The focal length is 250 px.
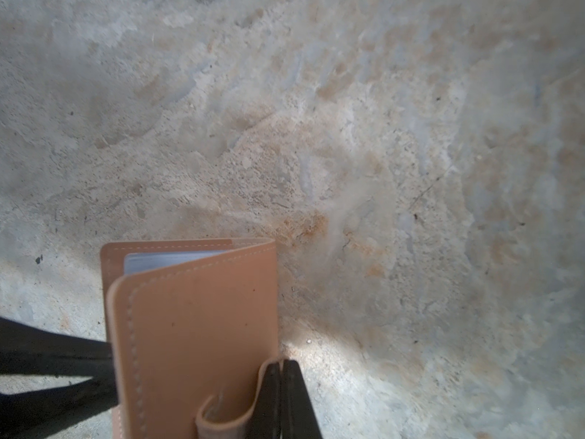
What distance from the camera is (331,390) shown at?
0.126 metres

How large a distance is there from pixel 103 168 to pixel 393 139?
0.549ft

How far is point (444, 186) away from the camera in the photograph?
0.373 ft

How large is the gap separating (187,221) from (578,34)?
7.40 inches

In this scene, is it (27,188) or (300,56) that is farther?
(27,188)

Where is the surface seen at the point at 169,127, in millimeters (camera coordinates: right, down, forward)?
(-70, -48, 140)

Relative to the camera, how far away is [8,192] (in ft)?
0.548

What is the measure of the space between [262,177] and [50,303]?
0.174 meters

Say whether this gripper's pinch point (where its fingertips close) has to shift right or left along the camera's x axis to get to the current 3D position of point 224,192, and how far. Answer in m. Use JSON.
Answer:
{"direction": "left", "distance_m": 0.035}

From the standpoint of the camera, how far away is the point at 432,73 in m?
0.114

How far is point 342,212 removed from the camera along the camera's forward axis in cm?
12.3

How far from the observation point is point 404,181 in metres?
0.117

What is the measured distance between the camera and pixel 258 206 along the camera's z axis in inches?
5.17

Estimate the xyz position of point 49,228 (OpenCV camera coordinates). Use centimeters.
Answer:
(-16.5, 0.6, 16.1)

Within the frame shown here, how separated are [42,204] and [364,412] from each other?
0.766ft

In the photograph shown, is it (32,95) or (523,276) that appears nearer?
(523,276)

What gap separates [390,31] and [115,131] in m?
0.156

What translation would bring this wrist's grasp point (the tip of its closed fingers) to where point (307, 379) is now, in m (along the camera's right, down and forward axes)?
(0.011, 0.025, 0.036)

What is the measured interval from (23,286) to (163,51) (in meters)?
0.181

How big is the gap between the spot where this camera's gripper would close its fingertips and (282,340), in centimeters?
3.9

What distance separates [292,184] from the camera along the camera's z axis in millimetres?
127

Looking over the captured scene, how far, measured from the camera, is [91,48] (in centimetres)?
14.9

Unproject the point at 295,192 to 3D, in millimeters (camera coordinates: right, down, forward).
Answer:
(1, -12, 127)

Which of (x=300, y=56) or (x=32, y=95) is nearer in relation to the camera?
(x=300, y=56)

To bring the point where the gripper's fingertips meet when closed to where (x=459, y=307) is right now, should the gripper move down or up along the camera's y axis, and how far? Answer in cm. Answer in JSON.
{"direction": "up", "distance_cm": 1.7}
